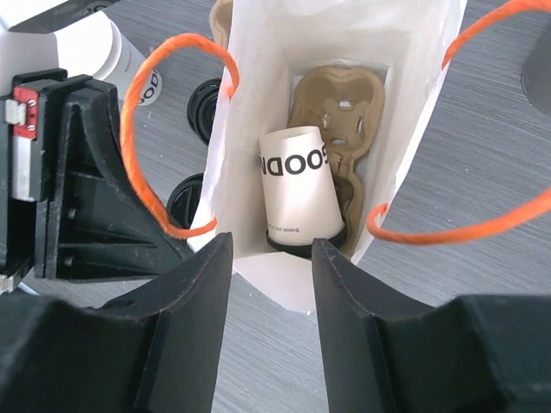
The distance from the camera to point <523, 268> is 37.9 cm.
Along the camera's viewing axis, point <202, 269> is 10.1 cm out.
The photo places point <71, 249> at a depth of 17.7 cm.
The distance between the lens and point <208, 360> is 10.3 cm.
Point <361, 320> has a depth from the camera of 6.4 cm.
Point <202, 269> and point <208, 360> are 2.9 cm apart.
